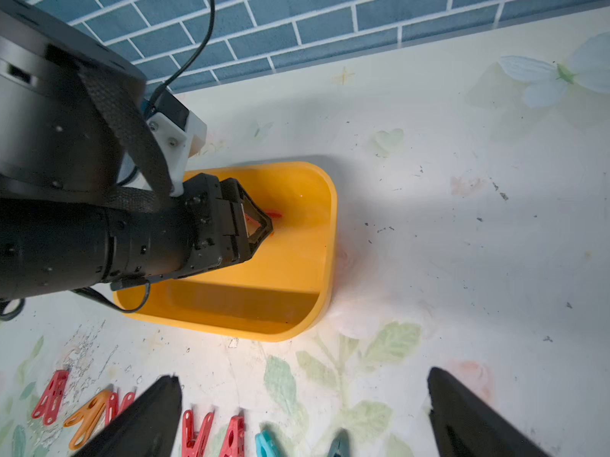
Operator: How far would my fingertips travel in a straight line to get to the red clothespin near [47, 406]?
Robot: 0.422 m
